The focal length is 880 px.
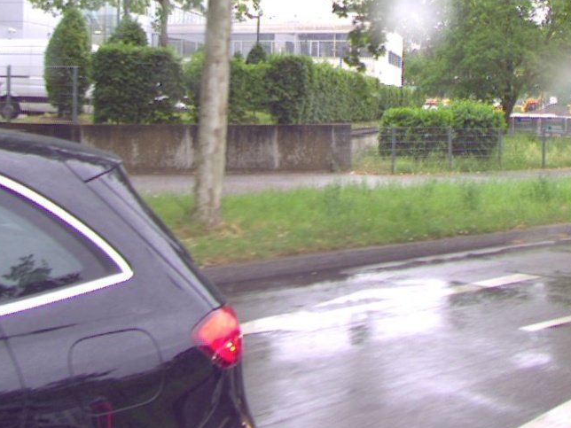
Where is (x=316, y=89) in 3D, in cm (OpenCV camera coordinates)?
(98, -370, 2681)

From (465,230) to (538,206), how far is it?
3.07m

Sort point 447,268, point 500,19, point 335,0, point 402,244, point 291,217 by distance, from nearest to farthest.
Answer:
point 447,268 → point 402,244 → point 291,217 → point 335,0 → point 500,19

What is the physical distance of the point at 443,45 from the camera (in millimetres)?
41941

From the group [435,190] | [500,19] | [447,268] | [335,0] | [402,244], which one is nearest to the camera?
[447,268]

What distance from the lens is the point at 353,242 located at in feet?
33.3

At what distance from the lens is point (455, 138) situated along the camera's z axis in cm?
2870

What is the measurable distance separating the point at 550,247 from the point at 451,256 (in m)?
1.85

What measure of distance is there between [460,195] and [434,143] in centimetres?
1319

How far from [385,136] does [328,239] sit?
18508 mm

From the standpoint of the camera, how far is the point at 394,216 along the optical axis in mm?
12109

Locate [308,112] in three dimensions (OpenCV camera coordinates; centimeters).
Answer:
(66, -280, 2519)

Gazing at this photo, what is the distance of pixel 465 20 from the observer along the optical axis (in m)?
42.0

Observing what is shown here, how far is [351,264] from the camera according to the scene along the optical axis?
9755mm

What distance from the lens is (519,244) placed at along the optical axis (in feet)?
38.4

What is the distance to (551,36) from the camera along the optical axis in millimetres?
39830

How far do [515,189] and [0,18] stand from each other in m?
48.4

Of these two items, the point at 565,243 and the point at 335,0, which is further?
the point at 335,0

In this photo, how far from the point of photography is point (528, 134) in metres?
38.3

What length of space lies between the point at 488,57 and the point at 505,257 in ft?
101

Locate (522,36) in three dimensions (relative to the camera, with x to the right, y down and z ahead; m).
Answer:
(11.08, -7.95, 40.64)

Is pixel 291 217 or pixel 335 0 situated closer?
pixel 291 217

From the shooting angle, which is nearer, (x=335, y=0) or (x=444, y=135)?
(x=335, y=0)
